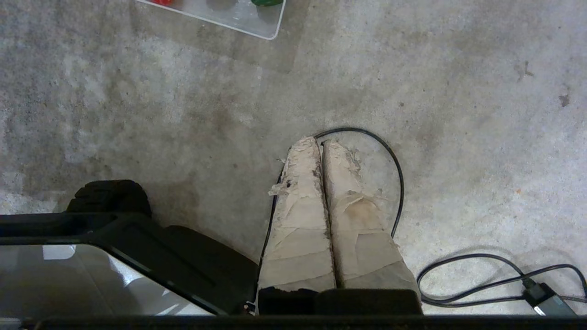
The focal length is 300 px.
Is point [116, 144] nearer to the point the photo was taken from than point [24, 233]? Return JSON. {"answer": false}
What depth does the camera see point [17, 274] at? Report lengths in centimeters. Return JSON. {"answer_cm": 29.7}
What distance is point [218, 154] from the camera at? Report lengths in centimeters. Return JSON. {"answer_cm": 51.9}
Is distance camera to point [558, 97] smaller than 30 cm? Return JSON. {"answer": false}
